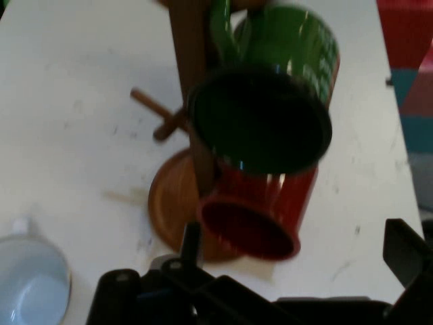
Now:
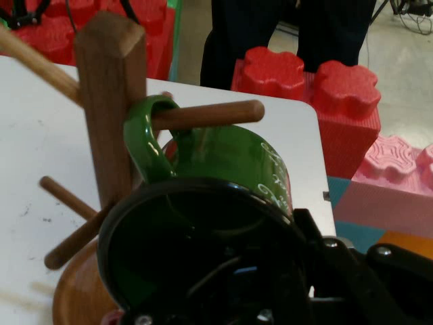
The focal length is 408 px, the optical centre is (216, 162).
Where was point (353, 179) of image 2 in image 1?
[420, 70]
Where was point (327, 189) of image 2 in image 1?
[389, 76]
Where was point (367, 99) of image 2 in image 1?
out of view
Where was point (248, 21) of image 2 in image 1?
out of view
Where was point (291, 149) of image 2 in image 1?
[350, 42]
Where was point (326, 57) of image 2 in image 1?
out of view
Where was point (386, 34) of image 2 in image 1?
out of view
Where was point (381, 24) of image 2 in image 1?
out of view
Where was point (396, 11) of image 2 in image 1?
out of view
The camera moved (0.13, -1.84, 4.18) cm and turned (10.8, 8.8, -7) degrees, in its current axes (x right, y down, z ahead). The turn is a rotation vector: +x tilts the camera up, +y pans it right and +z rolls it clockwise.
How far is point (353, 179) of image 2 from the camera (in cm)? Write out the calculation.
In image 1: (420, 70)
Lens distortion: small
With the camera's turn undone = (420, 70) rotated by (-10.8, -8.8, 7) degrees = (348, 171)
Disparity in y = 171 - 179 = -8 px, too small to triangulate
Depth: about 90.5 cm
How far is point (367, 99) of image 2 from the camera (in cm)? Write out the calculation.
In image 1: out of view, so can't triangulate
Depth: about 77.9 cm
